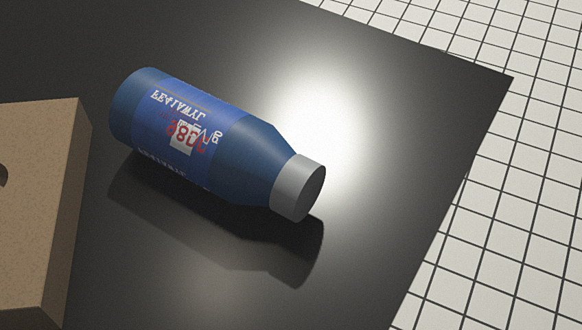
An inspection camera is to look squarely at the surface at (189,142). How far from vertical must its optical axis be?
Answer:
42°
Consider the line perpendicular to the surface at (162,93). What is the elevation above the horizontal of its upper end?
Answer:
89°
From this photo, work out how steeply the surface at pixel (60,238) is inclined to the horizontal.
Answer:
90°
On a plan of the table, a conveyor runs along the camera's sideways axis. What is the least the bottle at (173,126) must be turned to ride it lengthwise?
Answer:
33°
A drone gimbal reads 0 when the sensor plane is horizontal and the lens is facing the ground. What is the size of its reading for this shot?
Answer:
37°
